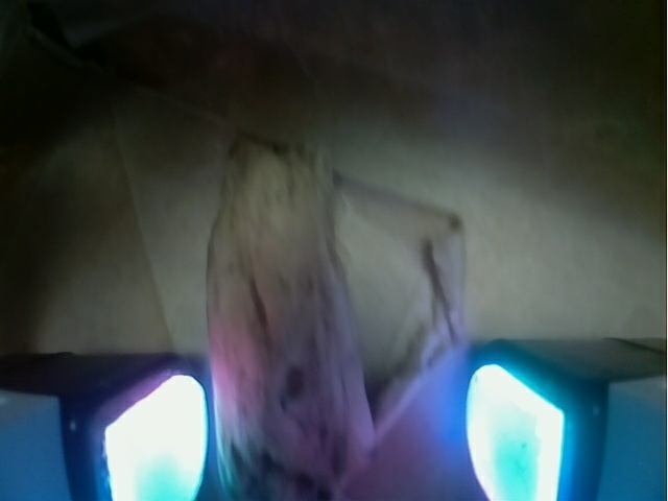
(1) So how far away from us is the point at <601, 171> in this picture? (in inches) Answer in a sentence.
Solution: It's 2.5 in away.
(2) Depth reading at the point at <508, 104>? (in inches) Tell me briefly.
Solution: Roughly 2.6 in from the viewpoint.
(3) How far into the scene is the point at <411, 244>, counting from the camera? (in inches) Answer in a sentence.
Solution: It's roughly 2.7 in from the lens.
